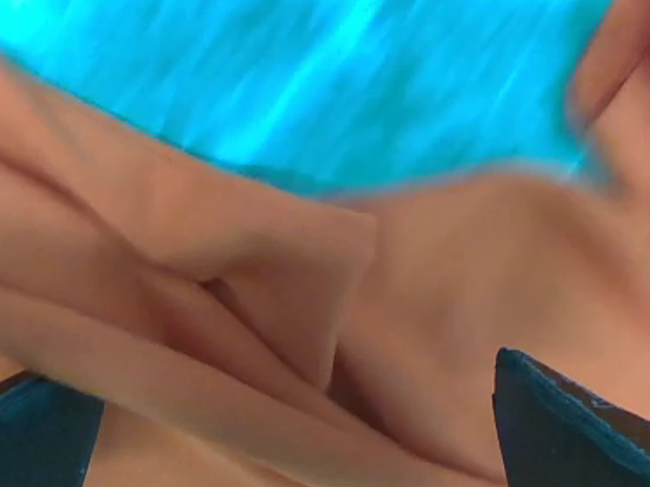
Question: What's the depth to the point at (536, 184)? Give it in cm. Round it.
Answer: It's 17 centimeters away.

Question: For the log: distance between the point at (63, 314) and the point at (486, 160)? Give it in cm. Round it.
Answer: 10 centimeters

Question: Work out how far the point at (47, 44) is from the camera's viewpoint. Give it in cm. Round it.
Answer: Maybe 13 centimeters.

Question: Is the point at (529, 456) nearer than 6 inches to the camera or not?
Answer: Yes

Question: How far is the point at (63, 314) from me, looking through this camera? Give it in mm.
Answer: The point at (63, 314) sits about 140 millimeters away.

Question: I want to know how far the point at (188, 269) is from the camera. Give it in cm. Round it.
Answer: Approximately 15 centimeters.

